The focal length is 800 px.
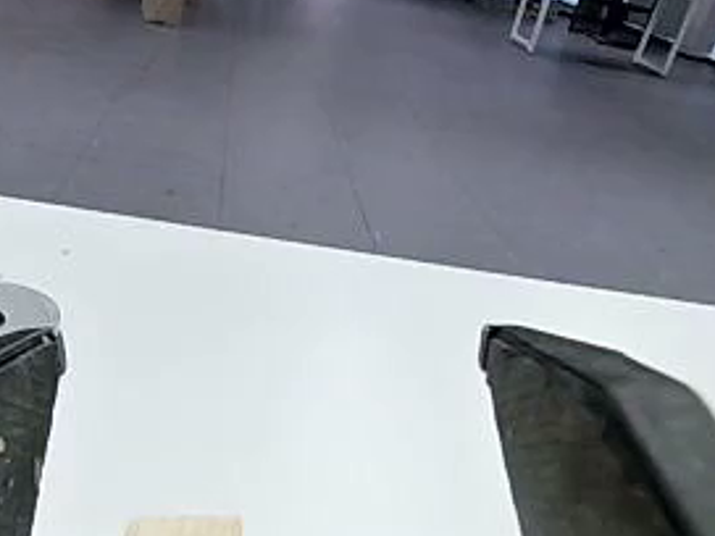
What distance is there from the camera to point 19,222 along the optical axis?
432mm

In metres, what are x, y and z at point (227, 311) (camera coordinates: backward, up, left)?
(-0.398, -0.022, 0.066)

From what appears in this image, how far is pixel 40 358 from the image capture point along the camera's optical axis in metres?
0.092

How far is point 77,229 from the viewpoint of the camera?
1.453ft

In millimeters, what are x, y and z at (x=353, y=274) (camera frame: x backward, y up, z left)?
(-465, -4, 3)

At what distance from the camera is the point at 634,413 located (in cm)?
7.1

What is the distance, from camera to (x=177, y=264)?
43.3cm

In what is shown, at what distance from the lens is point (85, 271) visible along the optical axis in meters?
0.401

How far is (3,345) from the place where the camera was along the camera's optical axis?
86 millimetres

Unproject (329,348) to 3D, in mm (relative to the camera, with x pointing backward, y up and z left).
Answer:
(-389, -39, 14)

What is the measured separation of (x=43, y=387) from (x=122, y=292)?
0.309 metres

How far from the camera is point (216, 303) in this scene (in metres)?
0.404

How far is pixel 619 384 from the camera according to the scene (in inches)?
2.92
